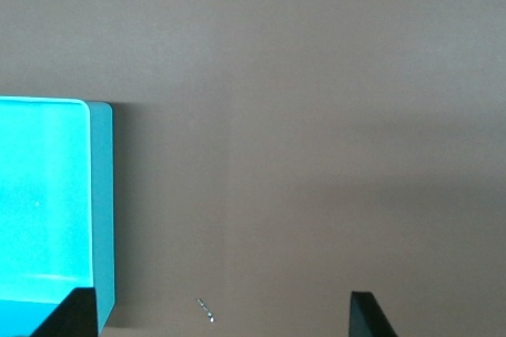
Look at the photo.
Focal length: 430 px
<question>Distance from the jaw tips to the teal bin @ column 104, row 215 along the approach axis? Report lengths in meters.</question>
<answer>0.402</answer>
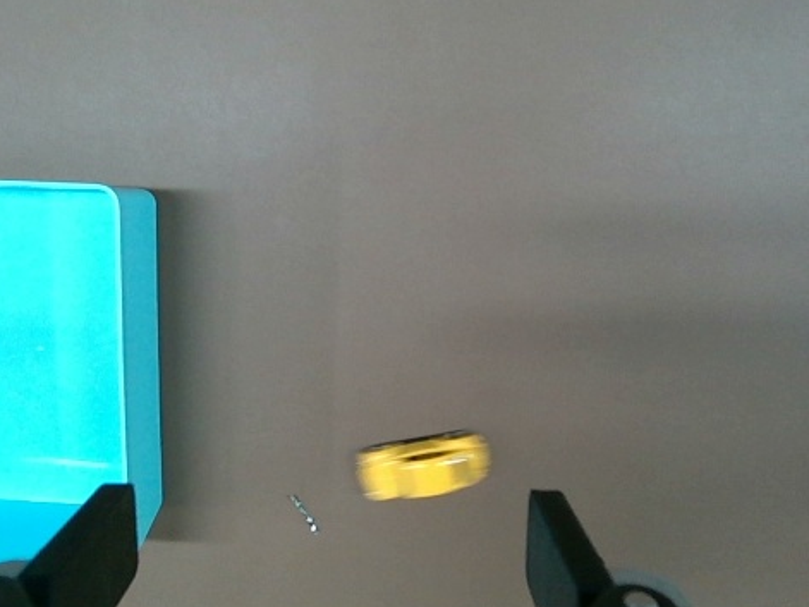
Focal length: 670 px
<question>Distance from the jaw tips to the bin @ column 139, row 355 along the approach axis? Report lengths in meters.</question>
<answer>0.385</answer>
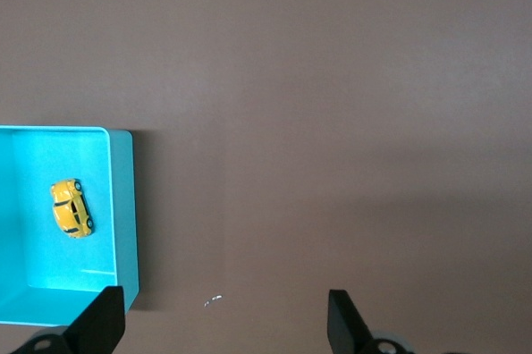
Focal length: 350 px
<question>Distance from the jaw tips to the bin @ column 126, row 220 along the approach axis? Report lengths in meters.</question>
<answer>0.404</answer>
